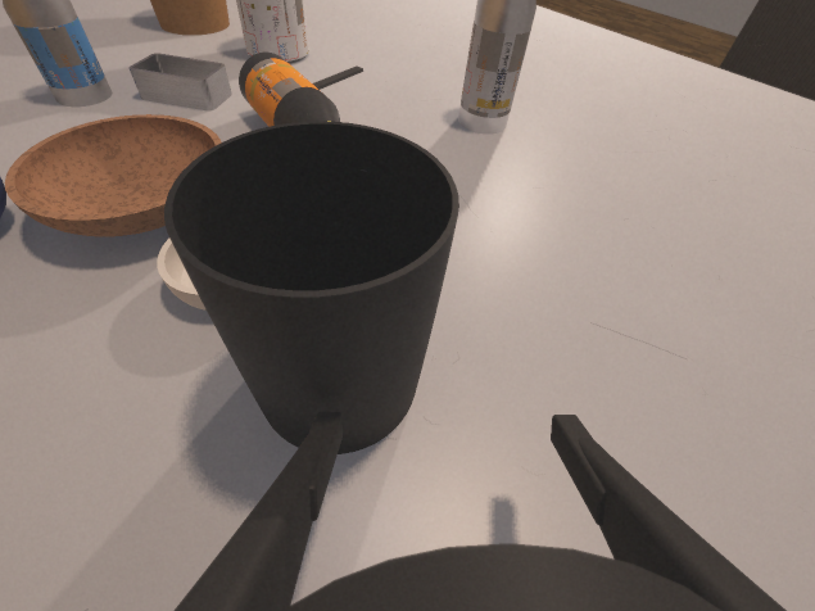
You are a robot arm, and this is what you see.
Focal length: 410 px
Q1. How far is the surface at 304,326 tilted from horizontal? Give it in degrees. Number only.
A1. 89

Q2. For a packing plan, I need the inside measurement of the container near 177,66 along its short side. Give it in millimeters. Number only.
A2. 33

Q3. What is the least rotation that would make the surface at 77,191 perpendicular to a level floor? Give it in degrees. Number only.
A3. 56

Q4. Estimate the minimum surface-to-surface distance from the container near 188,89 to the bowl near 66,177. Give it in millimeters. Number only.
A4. 76

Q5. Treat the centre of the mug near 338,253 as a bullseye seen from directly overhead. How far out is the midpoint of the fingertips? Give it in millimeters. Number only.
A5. 61

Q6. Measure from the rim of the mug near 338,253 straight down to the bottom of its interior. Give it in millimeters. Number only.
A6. 99

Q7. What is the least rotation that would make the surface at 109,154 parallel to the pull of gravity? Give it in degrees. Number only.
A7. 45

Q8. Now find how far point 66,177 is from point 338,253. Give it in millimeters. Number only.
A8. 203

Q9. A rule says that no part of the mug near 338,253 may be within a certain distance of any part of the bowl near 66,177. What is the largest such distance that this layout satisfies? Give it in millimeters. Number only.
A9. 89

